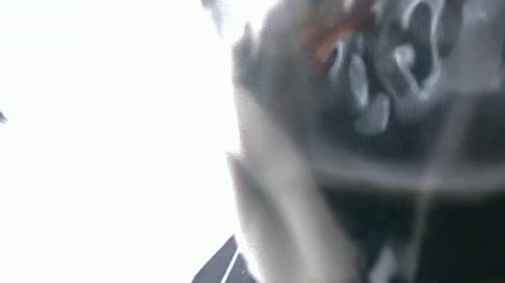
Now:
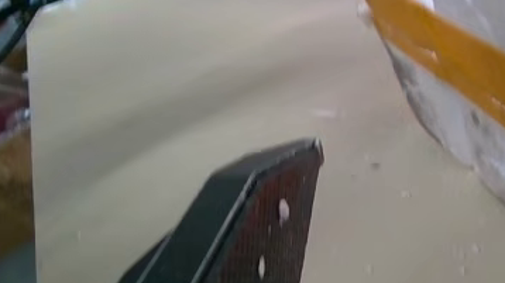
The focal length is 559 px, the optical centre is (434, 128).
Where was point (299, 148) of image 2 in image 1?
on the gripper
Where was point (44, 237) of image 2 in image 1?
out of view
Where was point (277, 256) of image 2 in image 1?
on the gripper
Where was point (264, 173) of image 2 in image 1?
on the gripper
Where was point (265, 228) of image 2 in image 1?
on the gripper
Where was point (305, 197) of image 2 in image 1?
on the gripper
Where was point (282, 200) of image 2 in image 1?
on the gripper
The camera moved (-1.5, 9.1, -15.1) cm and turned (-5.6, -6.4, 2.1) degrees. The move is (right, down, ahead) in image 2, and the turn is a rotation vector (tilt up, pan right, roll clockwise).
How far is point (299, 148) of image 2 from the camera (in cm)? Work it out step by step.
In image 1: it moves with the camera, so can't triangulate
Depth ≈ 9.2 cm
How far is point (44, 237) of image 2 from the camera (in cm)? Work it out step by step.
In image 1: out of view, so can't triangulate
Depth ≈ 41.2 cm
